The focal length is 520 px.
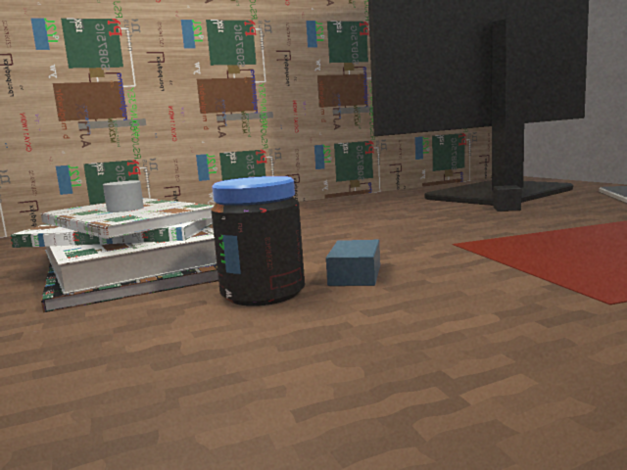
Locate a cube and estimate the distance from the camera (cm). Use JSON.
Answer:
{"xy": [506, 198], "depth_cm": 73.0}

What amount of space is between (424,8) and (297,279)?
19.98 inches

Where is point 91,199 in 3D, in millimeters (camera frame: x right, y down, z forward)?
(-361, -58, 843)

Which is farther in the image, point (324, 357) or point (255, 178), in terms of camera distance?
point (255, 178)

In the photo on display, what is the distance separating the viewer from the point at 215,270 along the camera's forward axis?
0.48 metres

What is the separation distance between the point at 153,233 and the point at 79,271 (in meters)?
0.08

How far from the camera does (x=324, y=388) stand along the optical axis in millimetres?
272

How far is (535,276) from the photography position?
43.3 centimetres

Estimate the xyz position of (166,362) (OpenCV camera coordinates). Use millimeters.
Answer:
(-90, 78, 316)

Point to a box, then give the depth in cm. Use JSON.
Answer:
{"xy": [354, 262], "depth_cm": 43.5}

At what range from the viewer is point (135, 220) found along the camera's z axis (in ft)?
1.55

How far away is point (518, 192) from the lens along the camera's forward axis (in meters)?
0.73

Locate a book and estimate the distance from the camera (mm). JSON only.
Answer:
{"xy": [126, 220], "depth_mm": 475}

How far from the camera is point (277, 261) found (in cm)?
39.8

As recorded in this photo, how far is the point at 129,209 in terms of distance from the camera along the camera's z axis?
53.8cm

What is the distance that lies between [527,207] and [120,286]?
1.894 feet

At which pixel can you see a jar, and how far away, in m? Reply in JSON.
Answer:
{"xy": [258, 240], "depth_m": 0.391}

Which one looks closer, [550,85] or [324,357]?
[324,357]

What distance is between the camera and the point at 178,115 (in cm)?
87.2

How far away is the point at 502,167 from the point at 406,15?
302 mm

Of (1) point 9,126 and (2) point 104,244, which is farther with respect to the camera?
(1) point 9,126
